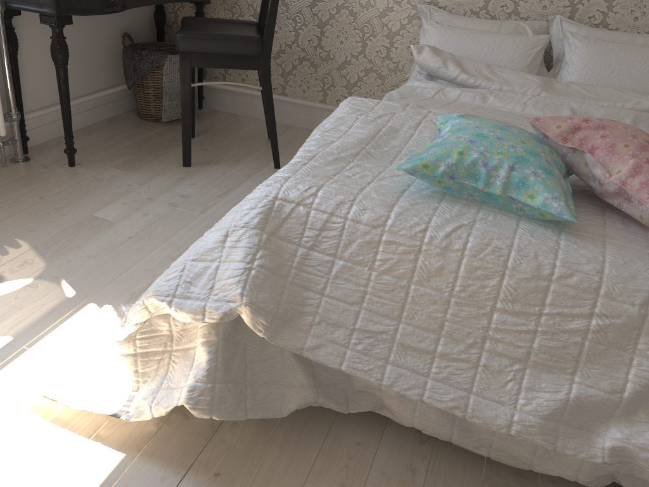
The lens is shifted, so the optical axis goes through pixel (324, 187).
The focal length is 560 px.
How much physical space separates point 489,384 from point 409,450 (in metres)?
0.29

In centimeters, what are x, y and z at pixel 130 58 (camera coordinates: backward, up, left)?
(-279, 64, 97)

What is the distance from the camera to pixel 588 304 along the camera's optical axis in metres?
1.00

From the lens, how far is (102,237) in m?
1.89

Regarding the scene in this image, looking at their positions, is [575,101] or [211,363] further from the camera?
[575,101]

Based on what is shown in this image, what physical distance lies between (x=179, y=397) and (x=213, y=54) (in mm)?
1545

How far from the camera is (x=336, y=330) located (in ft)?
3.64

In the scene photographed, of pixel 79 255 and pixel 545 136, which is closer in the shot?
pixel 545 136

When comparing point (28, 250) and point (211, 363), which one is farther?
point (28, 250)

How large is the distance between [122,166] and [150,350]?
1.39 metres

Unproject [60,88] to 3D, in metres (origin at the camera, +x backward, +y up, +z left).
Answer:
(-2.23, 0.39, 1.05)

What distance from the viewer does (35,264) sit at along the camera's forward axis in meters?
1.72

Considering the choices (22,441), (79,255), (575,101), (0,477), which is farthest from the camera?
(575,101)

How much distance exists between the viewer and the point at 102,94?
2.89 metres

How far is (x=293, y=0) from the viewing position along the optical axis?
113 inches

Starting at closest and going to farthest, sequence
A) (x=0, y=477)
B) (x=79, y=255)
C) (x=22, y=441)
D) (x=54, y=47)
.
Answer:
(x=0, y=477), (x=22, y=441), (x=79, y=255), (x=54, y=47)

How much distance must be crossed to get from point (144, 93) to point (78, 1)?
82cm

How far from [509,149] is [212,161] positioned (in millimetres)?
1659

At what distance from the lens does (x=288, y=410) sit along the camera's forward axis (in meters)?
1.16

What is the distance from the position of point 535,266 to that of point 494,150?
266 millimetres

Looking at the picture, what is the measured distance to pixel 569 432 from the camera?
995 mm

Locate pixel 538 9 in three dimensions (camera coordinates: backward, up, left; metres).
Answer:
(-2.49, 0.79, -0.95)

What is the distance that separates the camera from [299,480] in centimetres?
112
